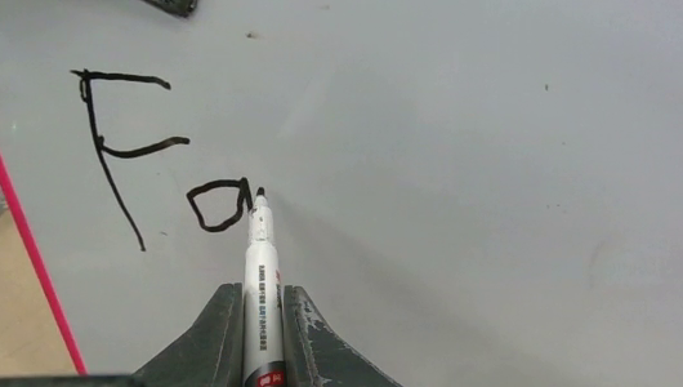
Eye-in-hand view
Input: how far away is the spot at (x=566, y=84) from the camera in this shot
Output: About 17.6 cm
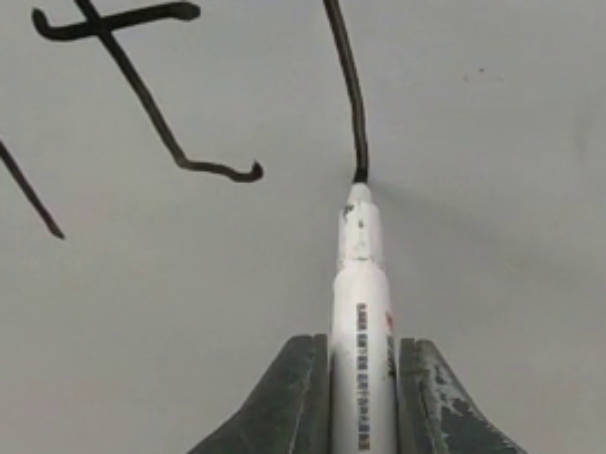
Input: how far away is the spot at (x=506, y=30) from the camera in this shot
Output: About 16.9 cm
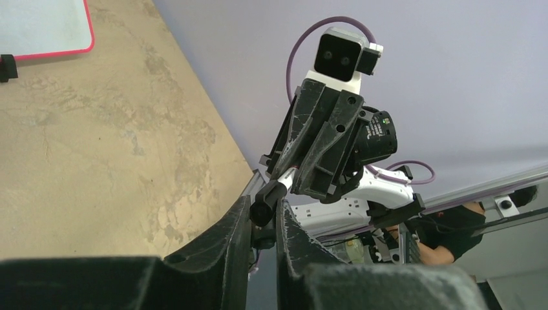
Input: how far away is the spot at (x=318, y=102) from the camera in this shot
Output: About 26.0 cm
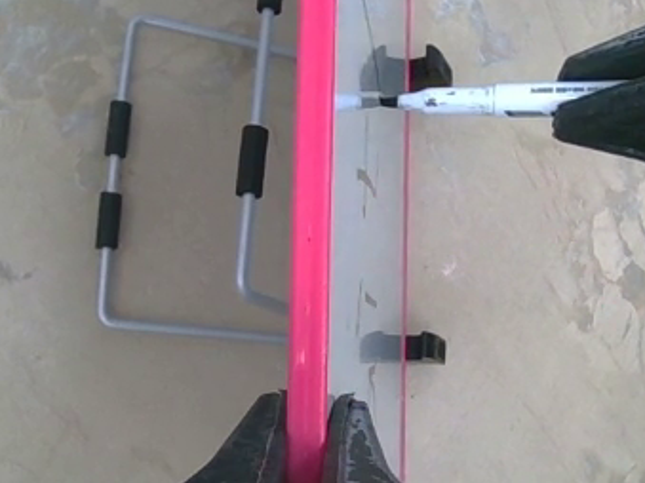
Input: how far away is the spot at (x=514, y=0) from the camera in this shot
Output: About 50.1 cm
